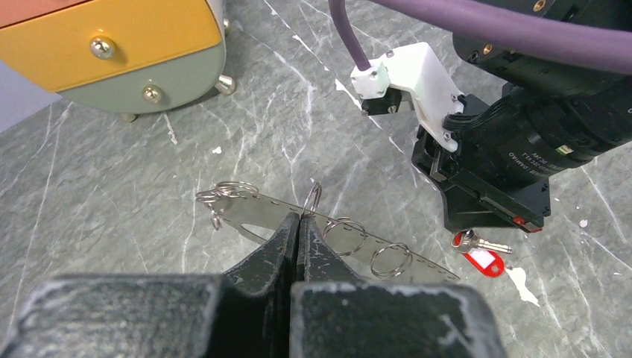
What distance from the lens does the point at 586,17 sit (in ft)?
0.380

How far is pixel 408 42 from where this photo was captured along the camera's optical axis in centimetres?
42.5

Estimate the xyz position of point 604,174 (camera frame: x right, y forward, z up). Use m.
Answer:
(0.279, 0.307, 0.007)

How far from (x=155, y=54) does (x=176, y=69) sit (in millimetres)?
30

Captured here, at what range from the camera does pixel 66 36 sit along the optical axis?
31.9cm

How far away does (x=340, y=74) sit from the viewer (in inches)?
16.74

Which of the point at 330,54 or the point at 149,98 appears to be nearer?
the point at 149,98

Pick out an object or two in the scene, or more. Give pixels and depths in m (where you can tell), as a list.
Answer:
- red-tagged key [484, 262]: 0.294 m
- keyring [238, 184]

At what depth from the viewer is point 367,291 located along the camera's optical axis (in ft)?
0.109

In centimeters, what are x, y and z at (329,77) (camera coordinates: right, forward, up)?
(1.9, 42.8, 13.8)

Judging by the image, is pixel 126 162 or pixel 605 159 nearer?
pixel 605 159

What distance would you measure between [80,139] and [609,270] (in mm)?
651

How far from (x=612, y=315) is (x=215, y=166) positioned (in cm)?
41.5

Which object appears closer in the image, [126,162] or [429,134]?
[429,134]

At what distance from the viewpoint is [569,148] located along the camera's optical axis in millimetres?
170

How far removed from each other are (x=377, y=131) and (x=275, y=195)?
14.0 centimetres

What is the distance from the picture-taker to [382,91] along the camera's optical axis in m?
0.203

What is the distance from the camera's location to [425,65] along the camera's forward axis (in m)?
0.202
